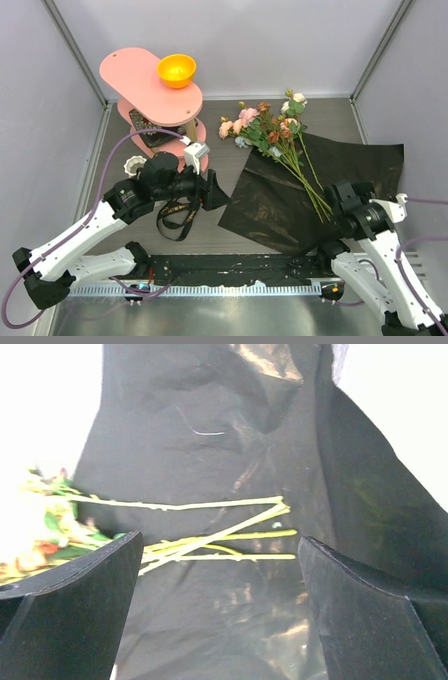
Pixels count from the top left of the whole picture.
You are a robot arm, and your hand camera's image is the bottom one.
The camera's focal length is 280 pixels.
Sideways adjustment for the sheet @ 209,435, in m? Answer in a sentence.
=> To line the gripper up with the sheet @ 209,435, it needs to move 0.016 m left.
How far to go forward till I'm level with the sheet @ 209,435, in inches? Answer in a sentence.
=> The axial distance from the jaws to the sheet @ 209,435 is 7.6 in.
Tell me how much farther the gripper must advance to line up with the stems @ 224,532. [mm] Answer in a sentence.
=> The approach depth from the fingertips to the stems @ 224,532 is about 102 mm.
